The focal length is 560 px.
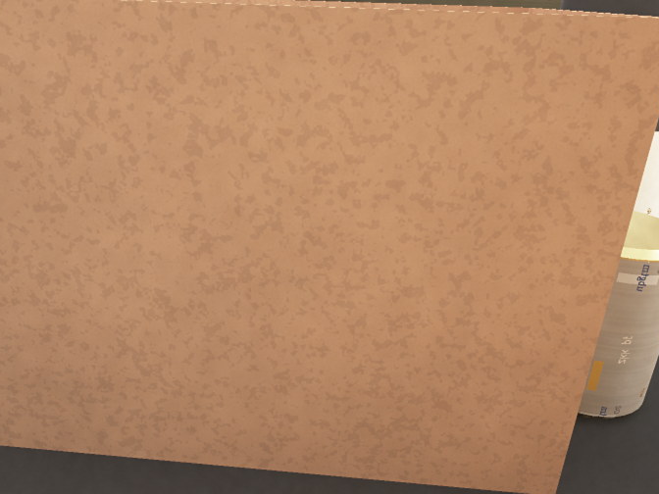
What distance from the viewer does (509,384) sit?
10.03 inches

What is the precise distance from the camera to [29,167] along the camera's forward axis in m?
0.229

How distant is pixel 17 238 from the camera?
244 mm

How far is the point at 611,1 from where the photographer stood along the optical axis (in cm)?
31.8

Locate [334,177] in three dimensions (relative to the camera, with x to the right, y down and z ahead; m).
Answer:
(0.002, -0.027, 0.221)

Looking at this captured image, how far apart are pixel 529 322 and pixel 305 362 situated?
0.329ft

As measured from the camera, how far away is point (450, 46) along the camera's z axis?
0.198 m

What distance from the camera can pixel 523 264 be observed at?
9.06 inches

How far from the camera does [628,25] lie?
192 millimetres

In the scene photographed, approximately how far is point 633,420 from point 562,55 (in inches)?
9.39

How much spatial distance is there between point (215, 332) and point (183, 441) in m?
0.070

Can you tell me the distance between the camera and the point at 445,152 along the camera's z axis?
21.4 cm

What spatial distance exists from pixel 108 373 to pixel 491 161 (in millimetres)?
202

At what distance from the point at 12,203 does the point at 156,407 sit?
0.117m

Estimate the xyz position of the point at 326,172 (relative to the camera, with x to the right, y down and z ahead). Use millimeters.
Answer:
(-1, -30, 221)

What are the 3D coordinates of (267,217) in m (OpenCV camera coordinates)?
(-0.026, -0.012, 0.230)

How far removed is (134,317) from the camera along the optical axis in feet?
0.838
